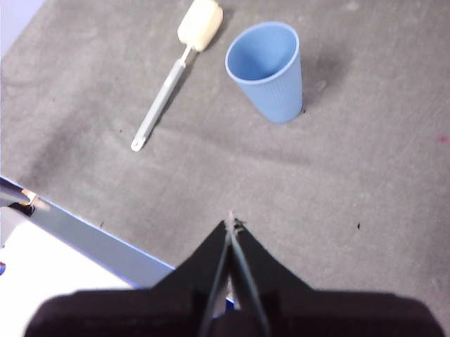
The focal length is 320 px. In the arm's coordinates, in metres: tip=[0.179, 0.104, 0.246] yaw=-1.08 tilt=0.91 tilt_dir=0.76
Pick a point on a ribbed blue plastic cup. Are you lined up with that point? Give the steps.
Ribbed blue plastic cup: at (263, 56)
Spot straight below the gripper: (301, 295)
Gap right in the picture ≈ -0.012 m
Gap up in the picture ≈ 0.264 m
Picture right, in the arm's axes = (cos(yaw), sin(yaw)) = (cos(-1.08), sin(-1.08)) = (0.471, -0.882)
Picture up, in the arm's axes = (-sin(yaw), cos(yaw)) = (0.882, 0.471)
Move = gap right × picture right + gap up × picture up = -0.012 × (0.471, -0.882) + 0.264 × (0.882, 0.471) = (0.227, 0.135) m
Goal = tip + move = (0.179, 0.104) + (0.227, 0.135) = (0.406, 0.239) m
Length of the move = √(0.227² + 0.135²) = 0.264 m
Lined up (within 0.02 m)? 0.264 ≥ 0.02, so no
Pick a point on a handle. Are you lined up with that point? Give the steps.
Handle: at (149, 122)
Spot straight below the gripper: (301, 295)
Gap right in the picture ≈ -0.210 m
Gap up in the picture ≈ 0.255 m
Picture right, in the arm's axes = (cos(yaw), sin(yaw)) = (cos(-1.08), sin(-1.08)) = (0.471, -0.882)
Picture up, in the arm's axes = (-sin(yaw), cos(yaw)) = (0.882, 0.471)
Move = gap right × picture right + gap up × picture up = -0.210 × (0.471, -0.882) + 0.255 × (0.882, 0.471) = (0.126, 0.305) m
Goal = tip + move = (0.179, 0.104) + (0.126, 0.305) = (0.305, 0.409) m
Length of the move = √(0.126² + 0.305²) = 0.330 m
Lined up (within 0.02 m)? 0.330 ≥ 0.02, so no
